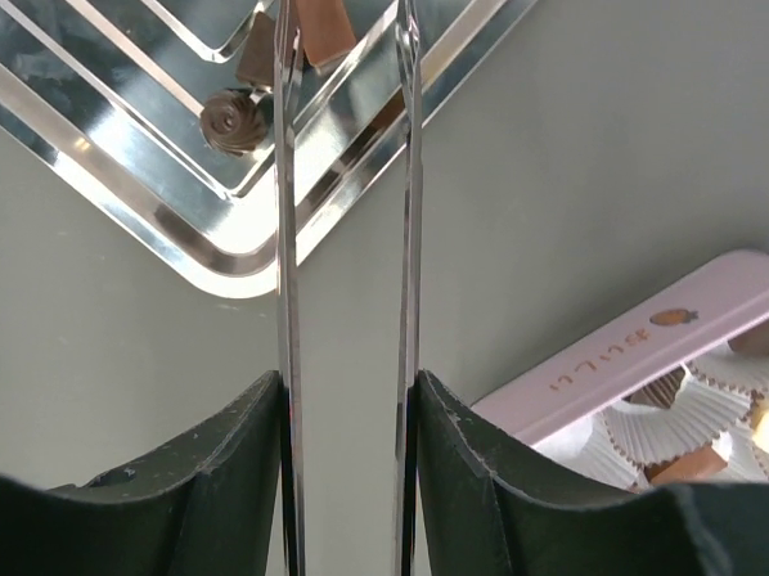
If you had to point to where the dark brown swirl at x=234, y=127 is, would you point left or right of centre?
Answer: Left
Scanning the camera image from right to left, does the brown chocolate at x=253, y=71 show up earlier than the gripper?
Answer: No
